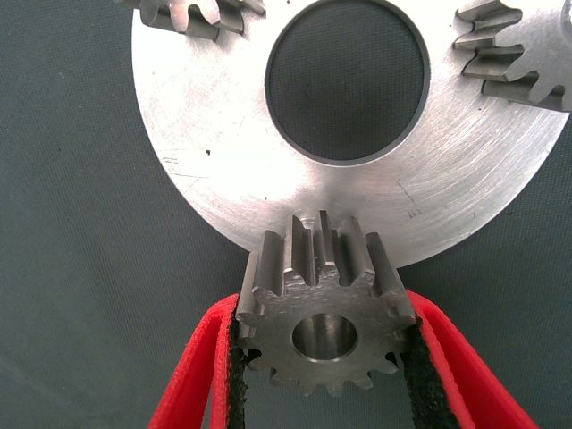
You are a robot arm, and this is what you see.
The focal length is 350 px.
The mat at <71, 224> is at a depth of 0.141 m.
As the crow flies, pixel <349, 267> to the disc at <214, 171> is 0.064 m.
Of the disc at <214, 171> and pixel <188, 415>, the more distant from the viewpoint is the disc at <214, 171>.
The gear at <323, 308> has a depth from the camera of 0.077 m.
